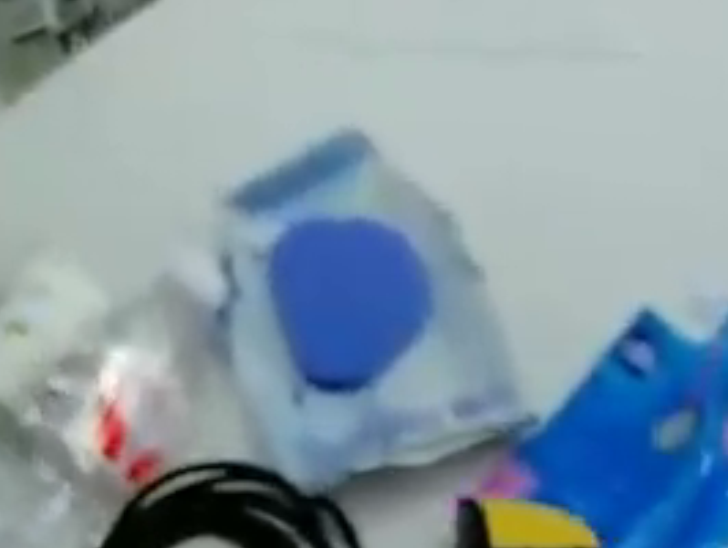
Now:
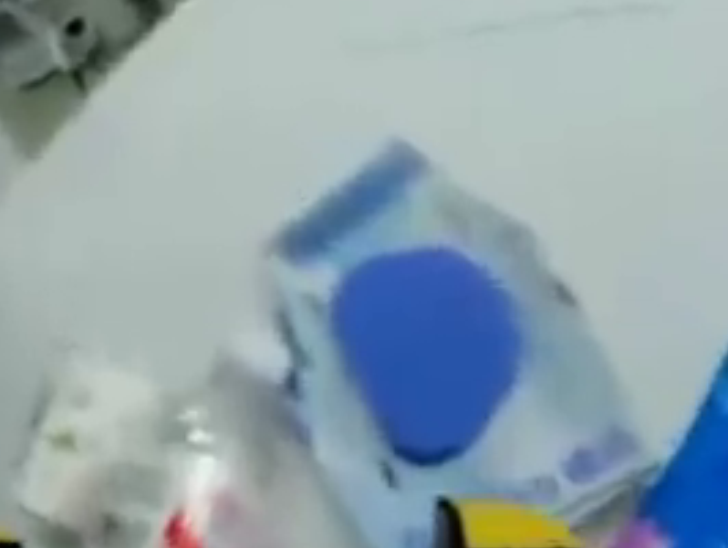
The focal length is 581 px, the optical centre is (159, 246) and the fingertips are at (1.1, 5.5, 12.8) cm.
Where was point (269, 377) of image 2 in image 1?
[207, 302]
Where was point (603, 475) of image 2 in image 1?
[483, 418]
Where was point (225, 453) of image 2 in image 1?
[158, 355]
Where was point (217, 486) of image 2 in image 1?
[147, 380]
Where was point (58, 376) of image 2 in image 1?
[17, 277]
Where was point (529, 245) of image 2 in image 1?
[453, 228]
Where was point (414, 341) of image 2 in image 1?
[339, 291]
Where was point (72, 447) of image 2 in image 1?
[24, 334]
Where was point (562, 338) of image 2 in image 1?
[467, 306]
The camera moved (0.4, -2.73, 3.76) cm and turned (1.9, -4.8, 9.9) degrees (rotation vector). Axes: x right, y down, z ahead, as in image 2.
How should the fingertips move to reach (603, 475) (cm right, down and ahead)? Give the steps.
In image 1: (483, 418)
Lens distortion: too large to triangulate
Depth by eye ≈ 13.5 cm
Right of the camera ≈ 14.2 cm
Down from the camera ≈ 7.4 cm
From the fingertips = (right, down, depth) − fingertips = (14.2, 7.4, 13.5) − (1.1, 5.5, 12.8) = (13.1, 1.9, 0.7) cm
Would the fingertips close on that exact spot? no
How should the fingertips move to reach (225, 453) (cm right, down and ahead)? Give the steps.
In image 1: (158, 355)
Lens distortion: too large to triangulate
Depth by eye ≈ 20.5 cm
Right of the camera ≈ 2.4 cm
Down from the camera ≈ 7.7 cm
From the fingertips = (right, down, depth) − fingertips = (2.4, 7.7, 20.5) − (1.1, 5.5, 12.8) = (1.3, 2.2, 7.7) cm
Would the fingertips close on that exact spot? no
